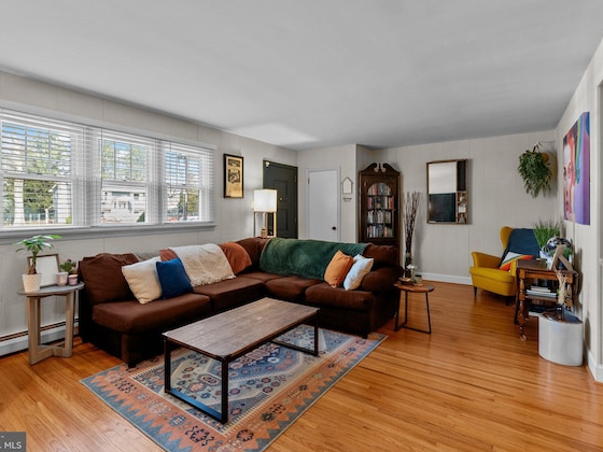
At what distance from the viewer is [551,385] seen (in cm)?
237

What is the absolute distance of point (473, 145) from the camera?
17.8 feet

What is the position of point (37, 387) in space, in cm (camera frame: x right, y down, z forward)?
(-188, 115, 227)

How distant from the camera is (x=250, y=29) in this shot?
2130mm

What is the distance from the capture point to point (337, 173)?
6.00m

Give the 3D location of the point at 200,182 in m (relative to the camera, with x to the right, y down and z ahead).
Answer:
(-1.42, -0.61, 4.54)

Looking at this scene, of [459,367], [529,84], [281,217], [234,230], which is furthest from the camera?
[281,217]

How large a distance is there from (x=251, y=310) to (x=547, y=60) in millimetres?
3162

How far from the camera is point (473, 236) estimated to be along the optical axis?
5.46 metres

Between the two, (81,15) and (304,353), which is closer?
(81,15)

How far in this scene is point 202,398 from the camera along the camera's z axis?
2159mm

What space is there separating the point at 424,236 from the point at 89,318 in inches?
203

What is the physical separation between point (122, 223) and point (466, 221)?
16.8 feet

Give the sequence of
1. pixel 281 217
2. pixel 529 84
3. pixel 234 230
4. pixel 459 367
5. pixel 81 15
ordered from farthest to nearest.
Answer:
pixel 281 217 → pixel 234 230 → pixel 529 84 → pixel 459 367 → pixel 81 15

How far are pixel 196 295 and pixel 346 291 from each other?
59.5 inches

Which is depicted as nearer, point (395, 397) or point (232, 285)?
point (395, 397)

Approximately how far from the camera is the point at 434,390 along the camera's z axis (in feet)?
7.55

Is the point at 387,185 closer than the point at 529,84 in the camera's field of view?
No

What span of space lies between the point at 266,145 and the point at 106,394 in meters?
4.31

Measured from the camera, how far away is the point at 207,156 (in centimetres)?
460

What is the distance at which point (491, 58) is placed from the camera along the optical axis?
8.47ft

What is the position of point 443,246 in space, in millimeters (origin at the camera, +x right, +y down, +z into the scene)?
(2478, 368, 5734)

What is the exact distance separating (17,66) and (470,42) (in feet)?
11.7
